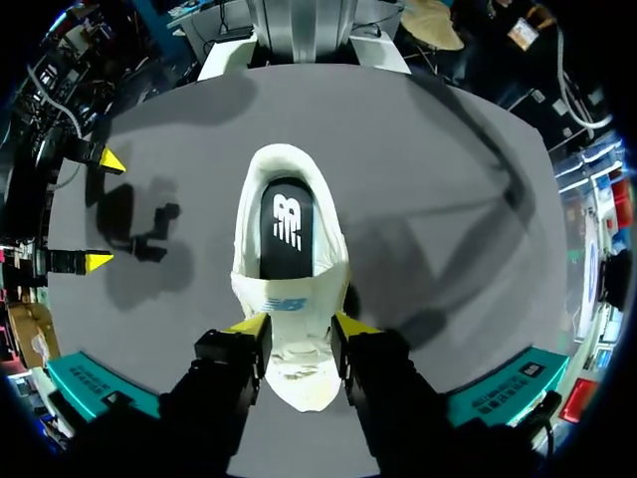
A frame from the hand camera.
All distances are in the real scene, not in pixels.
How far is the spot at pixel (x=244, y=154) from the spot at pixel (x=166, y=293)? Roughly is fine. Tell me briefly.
Around 9 in, point to point.

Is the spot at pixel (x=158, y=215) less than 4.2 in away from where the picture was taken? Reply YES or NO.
NO.

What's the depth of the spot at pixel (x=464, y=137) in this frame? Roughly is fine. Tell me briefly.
I'd estimate 11 in.

